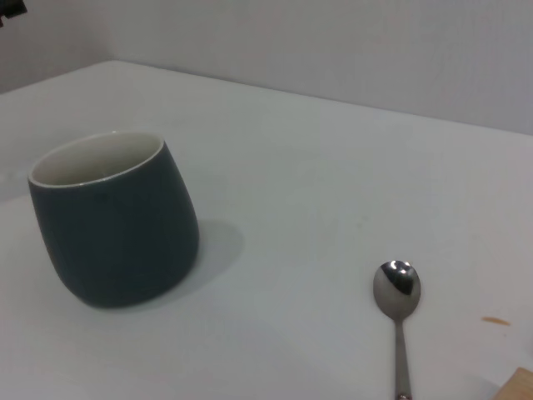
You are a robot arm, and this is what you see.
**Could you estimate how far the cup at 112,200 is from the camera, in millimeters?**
278 millimeters

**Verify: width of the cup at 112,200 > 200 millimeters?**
No

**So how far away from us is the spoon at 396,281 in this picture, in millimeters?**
274 millimeters

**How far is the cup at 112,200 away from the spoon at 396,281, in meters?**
0.161 meters

